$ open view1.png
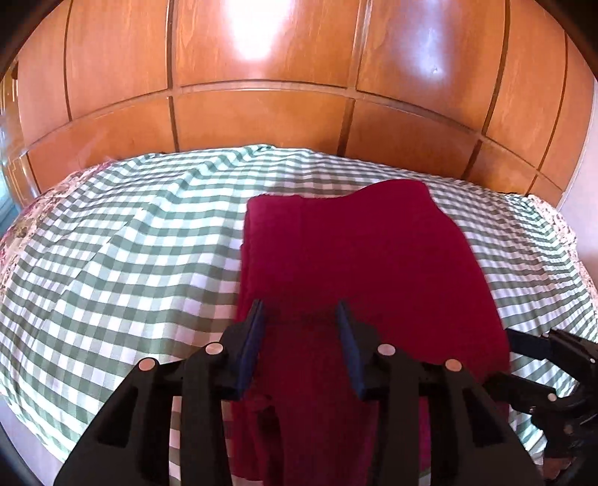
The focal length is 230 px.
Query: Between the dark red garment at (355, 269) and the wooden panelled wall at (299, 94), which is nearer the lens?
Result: the dark red garment
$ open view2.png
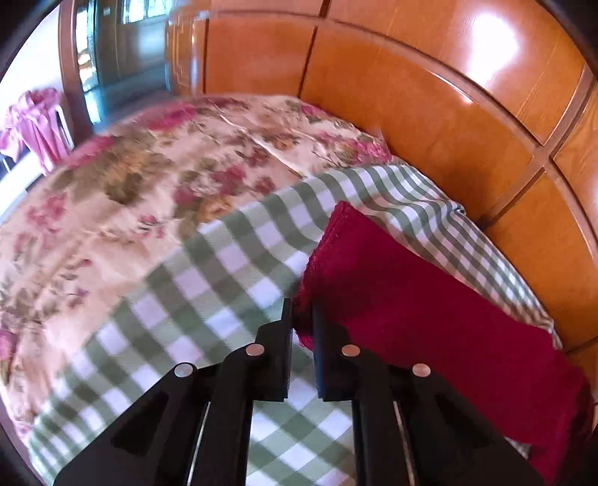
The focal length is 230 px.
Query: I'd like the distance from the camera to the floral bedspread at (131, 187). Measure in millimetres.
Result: 119 millimeters
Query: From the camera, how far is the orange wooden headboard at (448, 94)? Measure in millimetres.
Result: 194 millimeters
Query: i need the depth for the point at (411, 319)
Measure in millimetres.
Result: 129 millimeters
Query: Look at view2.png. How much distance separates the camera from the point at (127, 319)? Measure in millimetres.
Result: 85 millimeters
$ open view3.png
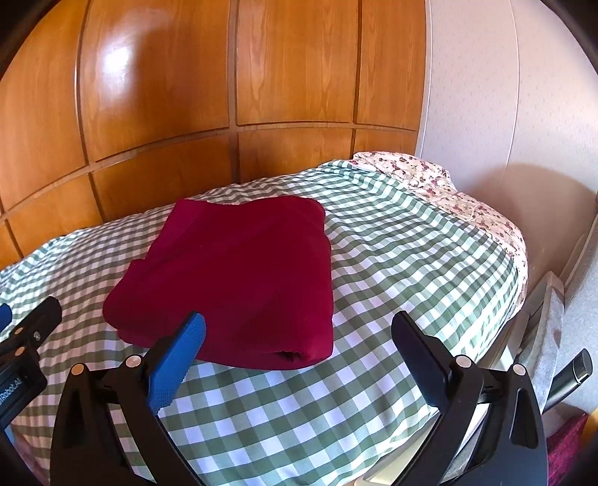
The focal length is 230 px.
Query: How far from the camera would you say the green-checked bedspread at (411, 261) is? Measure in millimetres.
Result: 319 millimeters
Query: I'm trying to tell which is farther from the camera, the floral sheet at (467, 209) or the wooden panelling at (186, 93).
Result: the floral sheet
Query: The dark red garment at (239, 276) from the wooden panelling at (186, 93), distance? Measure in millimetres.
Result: 482 millimeters
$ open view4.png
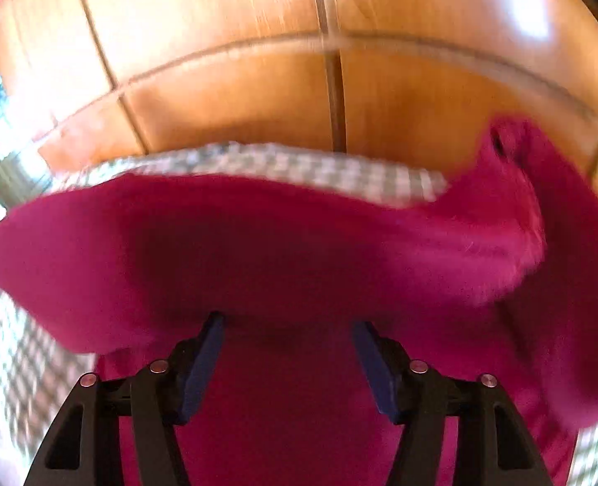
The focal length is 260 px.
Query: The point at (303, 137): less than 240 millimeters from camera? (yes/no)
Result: no
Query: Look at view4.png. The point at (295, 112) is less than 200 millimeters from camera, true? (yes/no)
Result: no
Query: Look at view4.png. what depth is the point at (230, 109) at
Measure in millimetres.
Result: 341 millimeters
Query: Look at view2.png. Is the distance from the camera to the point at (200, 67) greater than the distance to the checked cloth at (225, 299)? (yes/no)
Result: yes
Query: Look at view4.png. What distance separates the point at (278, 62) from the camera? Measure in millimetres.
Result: 276 millimeters
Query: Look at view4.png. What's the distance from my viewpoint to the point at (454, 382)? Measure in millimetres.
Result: 69 millimeters
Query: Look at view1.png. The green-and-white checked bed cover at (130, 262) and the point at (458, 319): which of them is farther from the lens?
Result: the green-and-white checked bed cover at (130, 262)
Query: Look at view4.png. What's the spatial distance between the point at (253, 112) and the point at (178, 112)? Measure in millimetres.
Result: 131 millimeters
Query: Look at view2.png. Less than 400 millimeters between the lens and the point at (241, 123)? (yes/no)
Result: yes
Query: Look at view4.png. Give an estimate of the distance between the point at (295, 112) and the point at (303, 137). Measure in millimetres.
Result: 42 millimeters
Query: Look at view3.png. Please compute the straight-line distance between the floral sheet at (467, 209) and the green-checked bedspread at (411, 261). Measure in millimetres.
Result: 387 millimeters
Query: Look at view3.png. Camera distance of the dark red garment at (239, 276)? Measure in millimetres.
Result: 191 millimeters
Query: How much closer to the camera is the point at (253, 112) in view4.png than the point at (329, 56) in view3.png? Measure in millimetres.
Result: 134 millimeters
